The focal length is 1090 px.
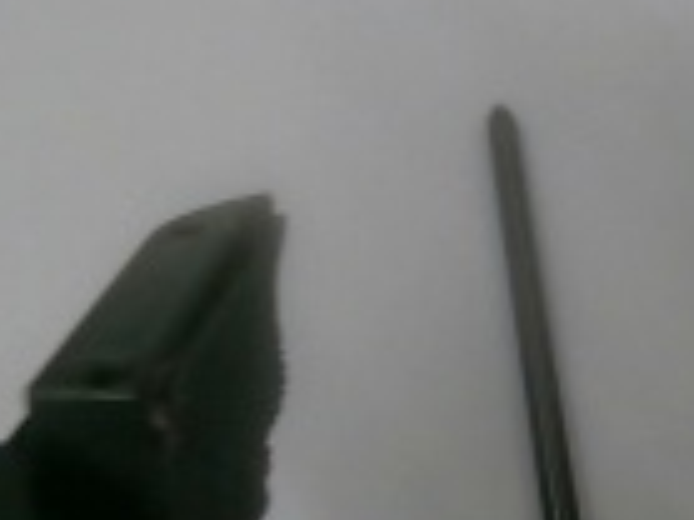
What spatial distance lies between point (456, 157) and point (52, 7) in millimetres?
94

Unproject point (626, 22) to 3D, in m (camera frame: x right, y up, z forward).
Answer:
(0.056, 0.048, 0.213)

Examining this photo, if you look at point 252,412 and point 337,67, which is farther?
point 337,67

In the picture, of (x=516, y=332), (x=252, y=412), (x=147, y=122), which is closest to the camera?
(x=252, y=412)

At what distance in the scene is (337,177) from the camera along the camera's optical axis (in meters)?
0.206

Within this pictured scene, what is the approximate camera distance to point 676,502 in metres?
0.170

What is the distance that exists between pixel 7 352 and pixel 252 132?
0.060 meters

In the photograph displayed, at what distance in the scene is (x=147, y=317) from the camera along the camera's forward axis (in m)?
0.079

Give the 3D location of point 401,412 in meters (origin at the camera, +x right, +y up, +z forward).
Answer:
(0.010, -0.025, 0.183)

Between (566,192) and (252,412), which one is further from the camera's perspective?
(566,192)

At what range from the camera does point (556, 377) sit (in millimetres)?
182

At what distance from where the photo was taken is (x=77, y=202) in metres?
0.211

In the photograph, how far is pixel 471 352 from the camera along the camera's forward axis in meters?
0.186

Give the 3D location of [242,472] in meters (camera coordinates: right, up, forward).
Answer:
(-0.008, -0.017, 0.087)

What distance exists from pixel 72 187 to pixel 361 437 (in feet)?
0.249

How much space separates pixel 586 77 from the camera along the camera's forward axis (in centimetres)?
20.8

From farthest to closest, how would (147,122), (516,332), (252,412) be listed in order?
(147,122) > (516,332) > (252,412)

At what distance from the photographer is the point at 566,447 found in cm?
17.6

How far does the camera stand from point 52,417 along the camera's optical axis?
0.233 ft

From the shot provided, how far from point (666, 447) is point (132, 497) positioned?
12.3cm

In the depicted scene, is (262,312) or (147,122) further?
(147,122)

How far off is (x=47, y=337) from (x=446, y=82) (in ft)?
0.289

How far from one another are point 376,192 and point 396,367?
0.115 ft
